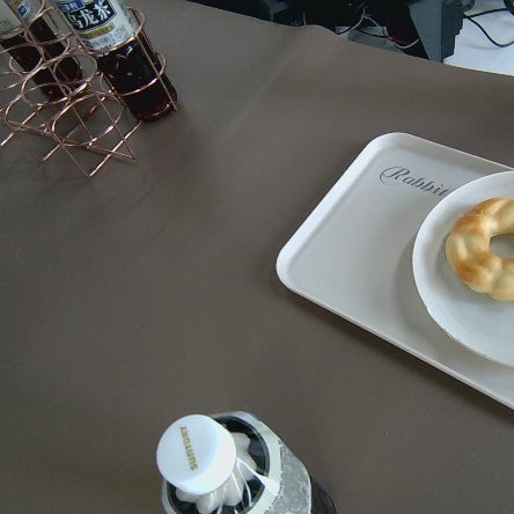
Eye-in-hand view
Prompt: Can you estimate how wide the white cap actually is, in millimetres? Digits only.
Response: 34

